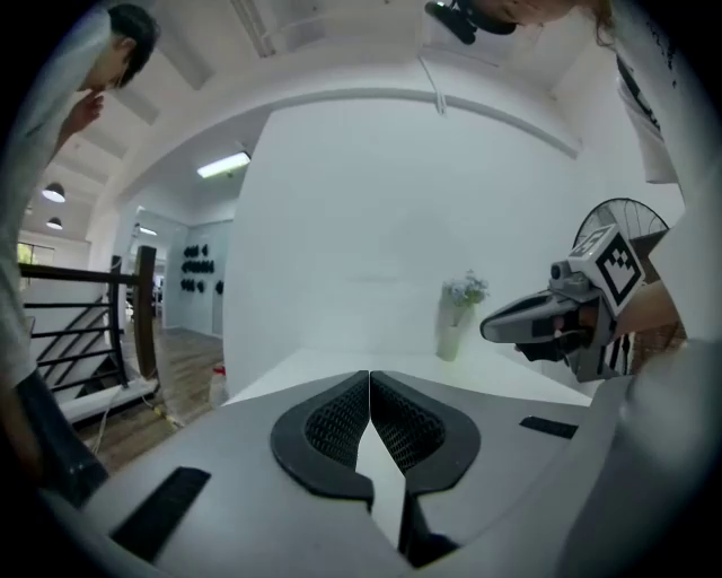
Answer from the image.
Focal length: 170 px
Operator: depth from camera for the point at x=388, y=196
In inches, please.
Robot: 25.5
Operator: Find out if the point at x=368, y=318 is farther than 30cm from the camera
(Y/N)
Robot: Y.
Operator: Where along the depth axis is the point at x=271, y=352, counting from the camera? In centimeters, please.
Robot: 62.8
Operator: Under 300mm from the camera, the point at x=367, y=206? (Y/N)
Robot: N.
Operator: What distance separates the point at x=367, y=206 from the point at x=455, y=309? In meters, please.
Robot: 0.520
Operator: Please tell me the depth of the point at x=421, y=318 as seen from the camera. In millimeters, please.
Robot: 616
